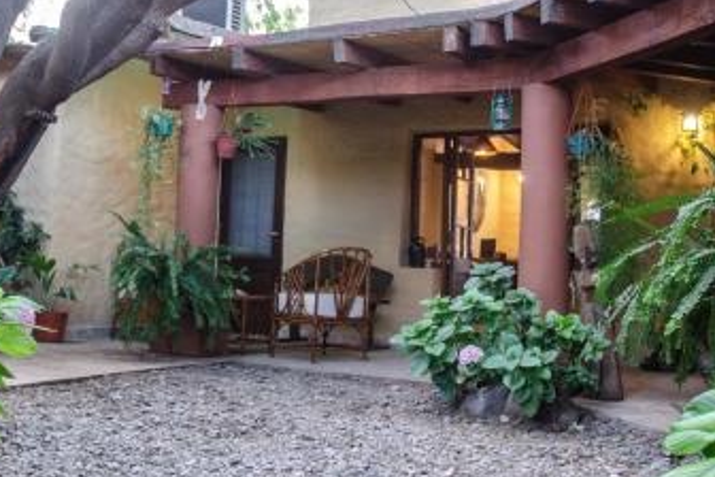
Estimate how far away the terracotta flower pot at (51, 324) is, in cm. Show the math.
Opposite edges: (35, 326), (67, 326)
Actual span ≈ 27.9 cm
Span in the image = 67 − 35 = 32 px
Focal length ≈ 890 px
Distance from the camera = focal length × actual span / span in the image = 890 × 27.9 / 32 = 776.0 cm
